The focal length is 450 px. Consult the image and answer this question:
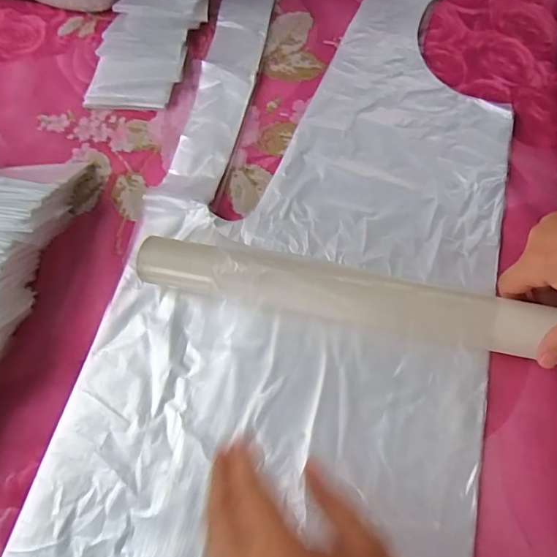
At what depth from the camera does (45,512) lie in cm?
34.3

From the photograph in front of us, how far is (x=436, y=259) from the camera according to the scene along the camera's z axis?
0.360 meters

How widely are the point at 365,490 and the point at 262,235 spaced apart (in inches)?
8.53

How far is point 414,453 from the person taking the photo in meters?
0.305

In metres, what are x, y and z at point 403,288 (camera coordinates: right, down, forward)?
(0.093, 0.007, 0.323)

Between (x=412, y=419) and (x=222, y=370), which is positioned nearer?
(x=412, y=419)

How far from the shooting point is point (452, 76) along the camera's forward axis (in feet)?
1.401

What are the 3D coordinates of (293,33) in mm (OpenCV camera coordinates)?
(18, -261, 480)

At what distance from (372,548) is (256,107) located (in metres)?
0.387

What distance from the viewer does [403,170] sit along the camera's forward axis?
39.9 centimetres

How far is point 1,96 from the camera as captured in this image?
0.514 metres

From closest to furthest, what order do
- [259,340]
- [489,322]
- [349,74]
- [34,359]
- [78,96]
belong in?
[489,322], [259,340], [34,359], [349,74], [78,96]

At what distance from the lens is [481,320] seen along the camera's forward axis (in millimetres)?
303

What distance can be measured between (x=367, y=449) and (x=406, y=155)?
25.5 cm

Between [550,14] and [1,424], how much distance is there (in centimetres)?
63.4

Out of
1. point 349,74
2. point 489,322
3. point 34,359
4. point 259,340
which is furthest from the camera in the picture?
point 349,74

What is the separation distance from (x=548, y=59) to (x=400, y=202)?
0.225 m

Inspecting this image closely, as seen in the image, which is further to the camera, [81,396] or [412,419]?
[81,396]

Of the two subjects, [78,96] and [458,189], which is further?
[78,96]

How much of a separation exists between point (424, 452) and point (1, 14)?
2.120 ft

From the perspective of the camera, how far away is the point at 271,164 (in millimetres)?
426

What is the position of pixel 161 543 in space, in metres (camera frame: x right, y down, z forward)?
(-0.078, 0.180, 0.322)

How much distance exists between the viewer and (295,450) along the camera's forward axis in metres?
0.322
